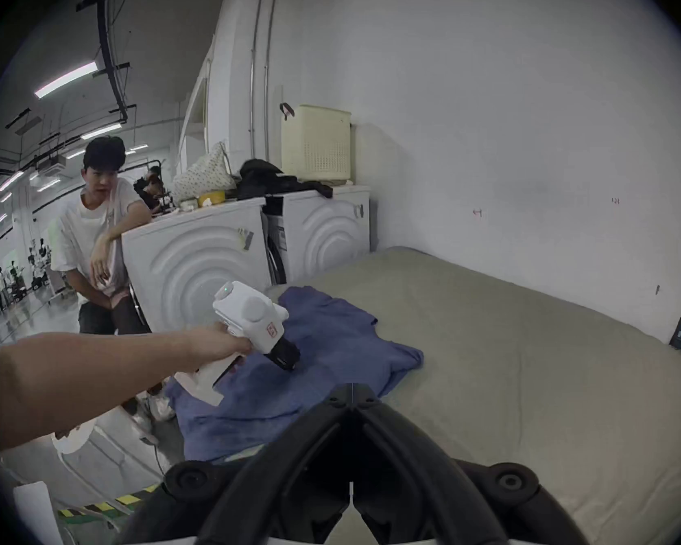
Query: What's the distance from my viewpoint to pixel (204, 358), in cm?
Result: About 28.5 centimetres.
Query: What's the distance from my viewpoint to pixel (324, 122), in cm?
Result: About 115.8 centimetres.
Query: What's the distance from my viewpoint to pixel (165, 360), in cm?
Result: About 23.4 centimetres.
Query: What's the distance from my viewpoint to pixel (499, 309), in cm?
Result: About 63.5 centimetres.
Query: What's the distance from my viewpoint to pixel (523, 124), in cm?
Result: About 64.3 centimetres.
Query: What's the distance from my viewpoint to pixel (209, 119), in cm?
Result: About 176.8 centimetres.
